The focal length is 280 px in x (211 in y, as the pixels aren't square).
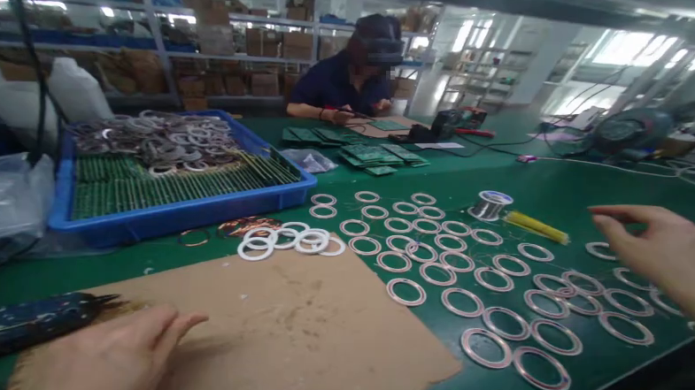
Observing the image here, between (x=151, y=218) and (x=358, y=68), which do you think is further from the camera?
(x=358, y=68)

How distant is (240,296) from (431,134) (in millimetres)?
950

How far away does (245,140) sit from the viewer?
66.2 centimetres

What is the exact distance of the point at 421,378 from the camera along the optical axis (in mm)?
256

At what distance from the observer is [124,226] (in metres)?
0.348

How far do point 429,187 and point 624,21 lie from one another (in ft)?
2.053

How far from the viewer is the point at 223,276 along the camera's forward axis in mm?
334

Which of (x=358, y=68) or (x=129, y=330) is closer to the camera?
(x=129, y=330)

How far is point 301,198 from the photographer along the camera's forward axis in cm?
52.1

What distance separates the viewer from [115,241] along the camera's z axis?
35.8 cm

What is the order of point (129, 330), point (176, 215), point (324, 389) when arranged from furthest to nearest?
point (176, 215)
point (324, 389)
point (129, 330)

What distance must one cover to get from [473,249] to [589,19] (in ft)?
2.436

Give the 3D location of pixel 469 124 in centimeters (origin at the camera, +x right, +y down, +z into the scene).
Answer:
(54.7, -41.5, 136.2)

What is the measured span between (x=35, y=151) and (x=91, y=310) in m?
0.618

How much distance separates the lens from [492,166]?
87.6 centimetres

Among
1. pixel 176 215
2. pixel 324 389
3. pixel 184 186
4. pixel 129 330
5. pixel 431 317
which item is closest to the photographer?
pixel 129 330

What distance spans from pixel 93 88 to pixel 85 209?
0.651m

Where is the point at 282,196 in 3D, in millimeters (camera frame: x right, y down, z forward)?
(-115, 5, 482)

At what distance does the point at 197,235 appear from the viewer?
1.350 ft

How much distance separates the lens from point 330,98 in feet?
4.061

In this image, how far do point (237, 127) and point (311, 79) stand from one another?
60.6 centimetres

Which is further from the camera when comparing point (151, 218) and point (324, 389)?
point (151, 218)

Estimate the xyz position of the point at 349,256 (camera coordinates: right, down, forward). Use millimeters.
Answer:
(2, 123, 407)
